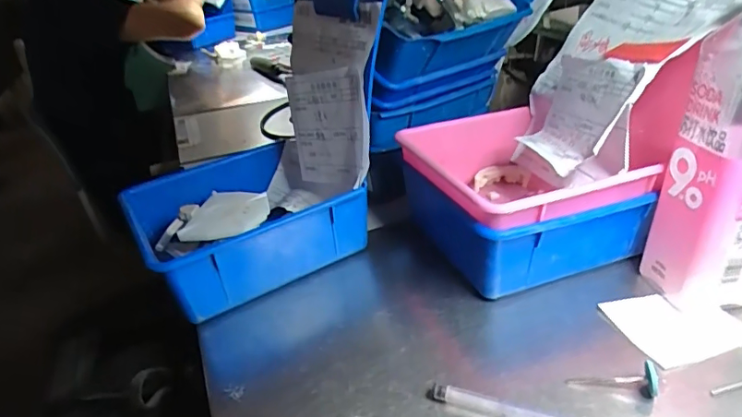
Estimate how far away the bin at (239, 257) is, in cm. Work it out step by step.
Endpoints: (152, 270), (363, 184)
Physical size ≈ 19.6 cm
Apparent size = √((363 − 152)² + (270 − 184)²) = 228 px
Focal length ≈ 520 px
Distance from the camera = focal length × physical size ÷ apparent size = 520 × 19.6 ÷ 228 = 44.7 cm
